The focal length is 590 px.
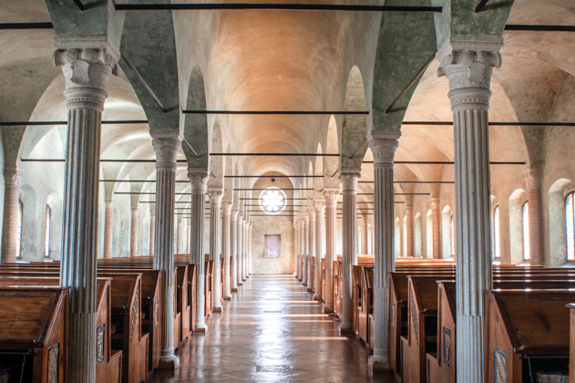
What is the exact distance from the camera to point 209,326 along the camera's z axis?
12.0 meters

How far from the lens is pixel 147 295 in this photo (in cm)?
767

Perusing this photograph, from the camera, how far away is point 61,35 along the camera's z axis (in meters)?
4.98

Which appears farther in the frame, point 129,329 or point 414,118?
point 414,118

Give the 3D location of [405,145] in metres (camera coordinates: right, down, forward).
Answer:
(4.80, -1.87, 24.08)

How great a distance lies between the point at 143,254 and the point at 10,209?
15.7 m

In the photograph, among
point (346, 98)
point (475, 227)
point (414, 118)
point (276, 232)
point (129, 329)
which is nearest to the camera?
point (475, 227)

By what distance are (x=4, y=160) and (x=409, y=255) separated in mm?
19171

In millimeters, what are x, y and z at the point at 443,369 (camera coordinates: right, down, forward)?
(1415, 1617, 5435)

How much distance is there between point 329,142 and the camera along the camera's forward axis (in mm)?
15544

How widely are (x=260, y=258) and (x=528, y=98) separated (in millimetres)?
26392

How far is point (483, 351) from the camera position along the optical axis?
4.60m

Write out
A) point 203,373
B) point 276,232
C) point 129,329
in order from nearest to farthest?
point 129,329, point 203,373, point 276,232

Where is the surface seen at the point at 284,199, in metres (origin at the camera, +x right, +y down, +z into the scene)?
(-0.17, 0.45, 35.79)

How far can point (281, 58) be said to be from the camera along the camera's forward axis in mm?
14626

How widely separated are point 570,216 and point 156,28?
38.9 ft

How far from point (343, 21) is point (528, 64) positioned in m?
4.89

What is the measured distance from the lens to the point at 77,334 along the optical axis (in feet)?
15.4

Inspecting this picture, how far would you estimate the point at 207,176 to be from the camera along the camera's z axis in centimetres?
1219

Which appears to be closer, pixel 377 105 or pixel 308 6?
pixel 308 6

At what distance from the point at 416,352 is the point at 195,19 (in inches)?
248

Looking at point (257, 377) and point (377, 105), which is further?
point (377, 105)

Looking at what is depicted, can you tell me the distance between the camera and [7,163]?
15.6 meters
